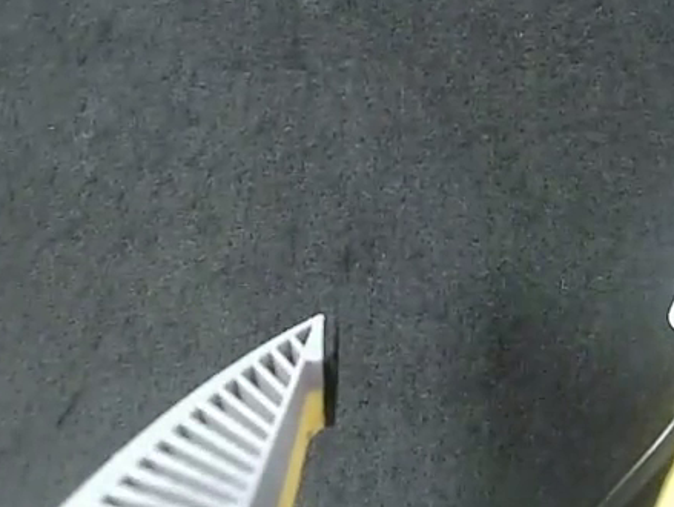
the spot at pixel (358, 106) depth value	20.3 cm
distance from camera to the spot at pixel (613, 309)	17.3 cm
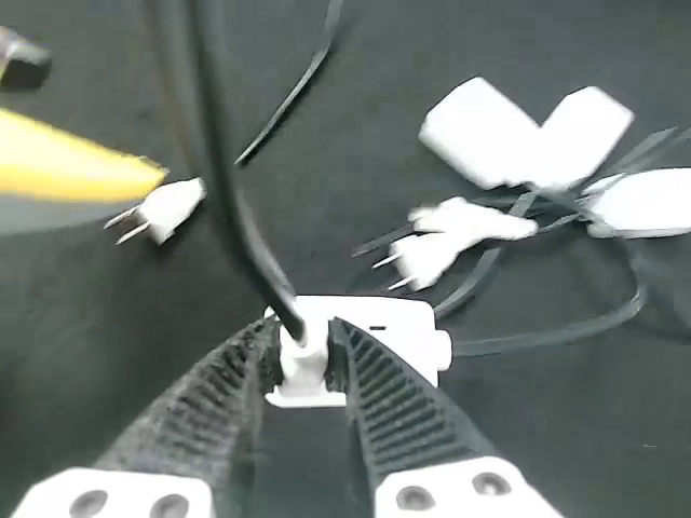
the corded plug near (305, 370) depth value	12.3 cm
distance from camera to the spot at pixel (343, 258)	22.6 cm
